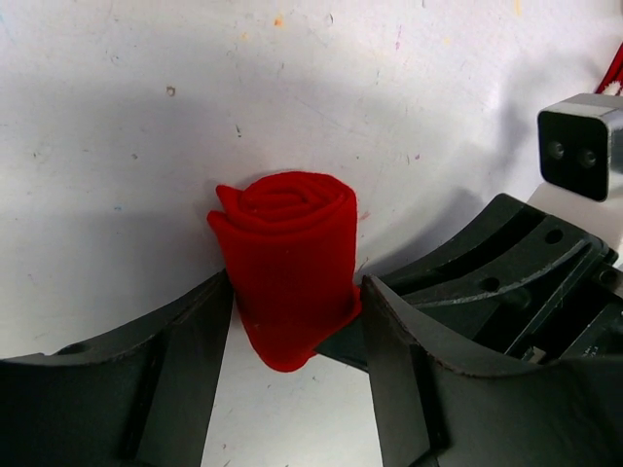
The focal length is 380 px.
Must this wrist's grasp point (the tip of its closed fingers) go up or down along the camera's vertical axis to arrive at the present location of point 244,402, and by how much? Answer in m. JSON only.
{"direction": "down", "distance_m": 0.063}

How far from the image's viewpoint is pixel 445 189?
0.216 m

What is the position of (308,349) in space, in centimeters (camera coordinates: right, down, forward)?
(-0.1, 4.7, 15.9)

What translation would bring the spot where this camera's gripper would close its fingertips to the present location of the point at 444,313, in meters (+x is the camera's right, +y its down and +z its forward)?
(0.064, 0.016, 0.014)

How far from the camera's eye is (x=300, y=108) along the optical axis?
144 millimetres

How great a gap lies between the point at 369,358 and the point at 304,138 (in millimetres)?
85

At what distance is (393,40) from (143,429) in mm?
160

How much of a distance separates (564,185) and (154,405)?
207 millimetres

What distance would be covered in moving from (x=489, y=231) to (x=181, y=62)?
152 mm

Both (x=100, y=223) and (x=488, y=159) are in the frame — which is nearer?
(x=100, y=223)

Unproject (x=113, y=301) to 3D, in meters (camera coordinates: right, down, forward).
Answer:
(-0.067, 0.022, 0.129)

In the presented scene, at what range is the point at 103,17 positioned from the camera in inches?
3.93

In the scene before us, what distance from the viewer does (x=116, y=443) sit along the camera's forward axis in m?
0.068

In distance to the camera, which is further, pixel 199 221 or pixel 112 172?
pixel 199 221

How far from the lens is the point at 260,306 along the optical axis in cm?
14.2

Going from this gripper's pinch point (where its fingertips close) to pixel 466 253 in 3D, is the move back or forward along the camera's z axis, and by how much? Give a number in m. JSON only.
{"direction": "forward", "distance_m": 0.031}

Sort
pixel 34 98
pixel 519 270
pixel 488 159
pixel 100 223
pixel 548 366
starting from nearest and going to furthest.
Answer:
1. pixel 548 366
2. pixel 34 98
3. pixel 100 223
4. pixel 519 270
5. pixel 488 159

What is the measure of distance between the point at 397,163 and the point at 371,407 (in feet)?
0.550

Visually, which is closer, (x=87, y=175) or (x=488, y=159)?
(x=87, y=175)

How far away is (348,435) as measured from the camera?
253mm

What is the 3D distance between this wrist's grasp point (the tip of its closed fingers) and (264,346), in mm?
31

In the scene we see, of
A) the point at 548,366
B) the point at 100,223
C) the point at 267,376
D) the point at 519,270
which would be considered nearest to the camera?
the point at 548,366

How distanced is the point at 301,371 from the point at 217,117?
136 millimetres

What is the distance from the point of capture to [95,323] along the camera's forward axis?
0.421 feet

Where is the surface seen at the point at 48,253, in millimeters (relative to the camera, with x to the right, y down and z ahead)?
(-78, 5, 112)

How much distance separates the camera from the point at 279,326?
14.7 cm

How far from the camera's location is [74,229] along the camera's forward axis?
0.114 m
